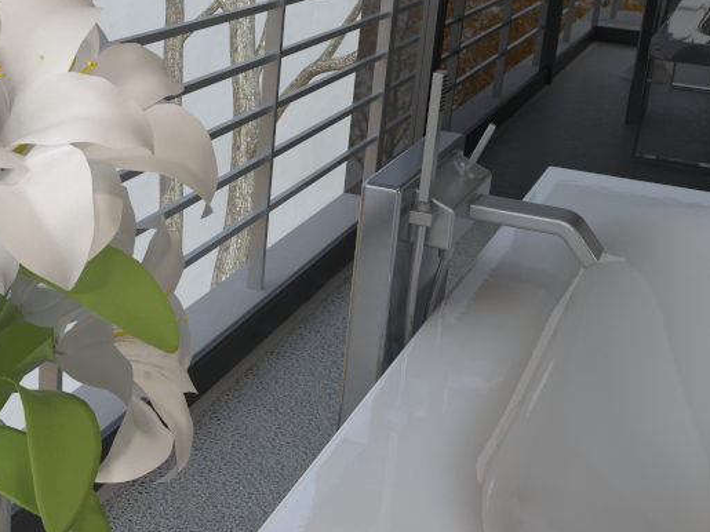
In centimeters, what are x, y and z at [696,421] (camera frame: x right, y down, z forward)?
(66, 30, 248)

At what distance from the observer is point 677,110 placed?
152 inches

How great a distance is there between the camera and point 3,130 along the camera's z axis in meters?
0.74

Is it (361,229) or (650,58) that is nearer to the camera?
(361,229)

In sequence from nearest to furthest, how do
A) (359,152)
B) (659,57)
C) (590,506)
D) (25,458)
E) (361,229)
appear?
(25,458) < (361,229) < (590,506) < (659,57) < (359,152)

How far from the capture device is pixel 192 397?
8.59ft

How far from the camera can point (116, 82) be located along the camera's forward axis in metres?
0.79

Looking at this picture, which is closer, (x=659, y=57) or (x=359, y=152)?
(x=659, y=57)

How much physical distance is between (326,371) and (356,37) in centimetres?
185

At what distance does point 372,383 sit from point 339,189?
267 centimetres

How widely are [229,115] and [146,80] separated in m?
2.60

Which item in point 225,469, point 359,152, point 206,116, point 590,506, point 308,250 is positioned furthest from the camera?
point 359,152

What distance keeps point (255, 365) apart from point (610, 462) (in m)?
0.99

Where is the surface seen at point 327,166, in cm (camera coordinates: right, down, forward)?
(-13, -46, 560)

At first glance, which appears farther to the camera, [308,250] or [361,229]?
[308,250]

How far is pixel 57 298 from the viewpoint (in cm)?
90

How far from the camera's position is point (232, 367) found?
2820 mm

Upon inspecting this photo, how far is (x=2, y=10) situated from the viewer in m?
0.72

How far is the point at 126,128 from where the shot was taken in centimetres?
69

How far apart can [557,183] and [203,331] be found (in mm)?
2196

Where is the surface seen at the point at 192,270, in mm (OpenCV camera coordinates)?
(-439, 13, 3276)

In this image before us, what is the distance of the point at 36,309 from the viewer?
0.93m

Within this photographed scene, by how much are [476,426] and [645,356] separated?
971mm
